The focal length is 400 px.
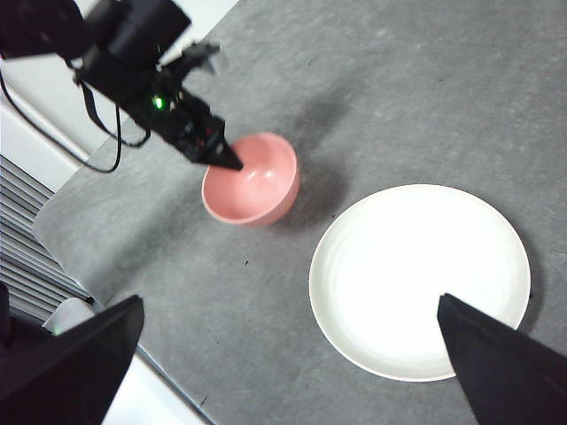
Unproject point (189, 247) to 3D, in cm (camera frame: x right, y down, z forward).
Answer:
(-14.1, 5.0, 55.4)

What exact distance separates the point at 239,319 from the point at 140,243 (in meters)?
0.232

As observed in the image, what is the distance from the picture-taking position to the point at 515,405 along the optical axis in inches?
3.43

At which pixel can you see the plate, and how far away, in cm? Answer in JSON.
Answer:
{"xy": [421, 280], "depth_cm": 39.6}

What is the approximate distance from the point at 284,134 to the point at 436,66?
0.763 ft

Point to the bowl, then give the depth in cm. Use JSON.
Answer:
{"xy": [250, 180], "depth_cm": 53.1}

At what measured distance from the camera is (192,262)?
53.4 centimetres

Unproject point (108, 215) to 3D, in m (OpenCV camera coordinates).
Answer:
(-0.304, 0.007, 0.670)

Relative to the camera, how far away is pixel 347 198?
1.612 feet

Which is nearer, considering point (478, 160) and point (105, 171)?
point (478, 160)

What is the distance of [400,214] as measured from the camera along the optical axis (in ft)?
1.436

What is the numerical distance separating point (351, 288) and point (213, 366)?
0.569 ft

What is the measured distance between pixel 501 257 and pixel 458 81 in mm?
262

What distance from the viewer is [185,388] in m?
0.436

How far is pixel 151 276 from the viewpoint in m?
0.550

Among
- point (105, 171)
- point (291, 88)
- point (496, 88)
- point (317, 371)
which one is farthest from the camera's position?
point (105, 171)

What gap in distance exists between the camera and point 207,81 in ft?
2.599

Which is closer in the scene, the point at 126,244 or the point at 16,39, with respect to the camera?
the point at 16,39

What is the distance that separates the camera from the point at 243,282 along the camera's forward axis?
1.583ft
